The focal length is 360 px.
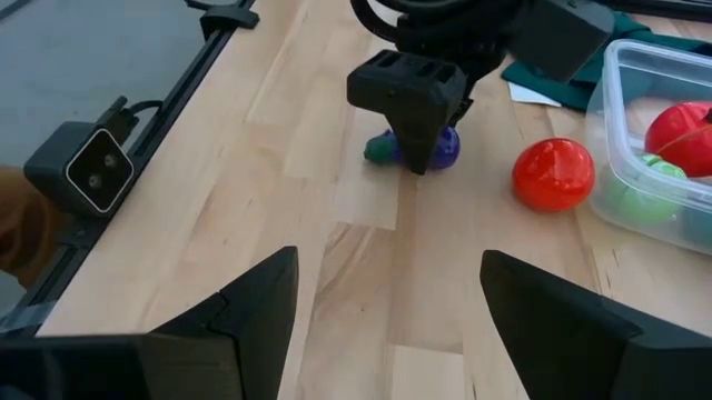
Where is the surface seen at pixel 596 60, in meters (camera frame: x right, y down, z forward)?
(0.260, -0.153, 0.385)

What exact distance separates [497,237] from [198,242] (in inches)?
8.21

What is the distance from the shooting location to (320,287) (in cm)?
23.0

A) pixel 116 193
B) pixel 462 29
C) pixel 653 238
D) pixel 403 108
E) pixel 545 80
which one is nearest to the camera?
pixel 403 108

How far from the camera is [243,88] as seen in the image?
0.341 meters

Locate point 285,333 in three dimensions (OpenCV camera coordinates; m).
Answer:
(-0.017, 0.033, 0.091)

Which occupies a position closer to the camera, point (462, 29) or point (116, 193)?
point (462, 29)

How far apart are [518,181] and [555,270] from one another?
0.068 meters

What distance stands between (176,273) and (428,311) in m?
0.160

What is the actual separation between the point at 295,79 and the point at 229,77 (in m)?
0.063

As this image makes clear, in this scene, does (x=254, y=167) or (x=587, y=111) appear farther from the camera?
(x=587, y=111)

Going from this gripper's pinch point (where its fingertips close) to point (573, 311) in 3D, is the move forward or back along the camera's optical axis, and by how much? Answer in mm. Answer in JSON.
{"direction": "back", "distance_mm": 38}

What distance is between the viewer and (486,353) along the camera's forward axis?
21.2 cm

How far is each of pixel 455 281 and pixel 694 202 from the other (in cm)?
14.8

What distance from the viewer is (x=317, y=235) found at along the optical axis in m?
0.252

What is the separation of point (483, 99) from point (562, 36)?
6.30 inches

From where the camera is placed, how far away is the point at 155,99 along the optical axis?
33.6cm

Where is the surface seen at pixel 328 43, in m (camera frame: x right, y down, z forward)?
(-0.027, -0.175, 0.396)

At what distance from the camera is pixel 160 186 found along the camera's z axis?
26.8 cm

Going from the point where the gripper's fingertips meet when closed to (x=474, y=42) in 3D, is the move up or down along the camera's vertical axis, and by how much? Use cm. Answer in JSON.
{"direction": "up", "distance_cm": 11.2}

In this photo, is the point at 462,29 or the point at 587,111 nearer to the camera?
the point at 462,29

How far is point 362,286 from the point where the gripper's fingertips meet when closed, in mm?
128

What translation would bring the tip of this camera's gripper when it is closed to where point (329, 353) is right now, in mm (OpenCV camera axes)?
(-24, 67, 97)

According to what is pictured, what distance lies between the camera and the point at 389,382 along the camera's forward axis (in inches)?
7.87

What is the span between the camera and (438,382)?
0.201m

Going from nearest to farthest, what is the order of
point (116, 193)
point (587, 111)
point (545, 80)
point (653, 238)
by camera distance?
point (116, 193) < point (653, 238) < point (587, 111) < point (545, 80)

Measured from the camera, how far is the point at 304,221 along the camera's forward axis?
0.848 feet
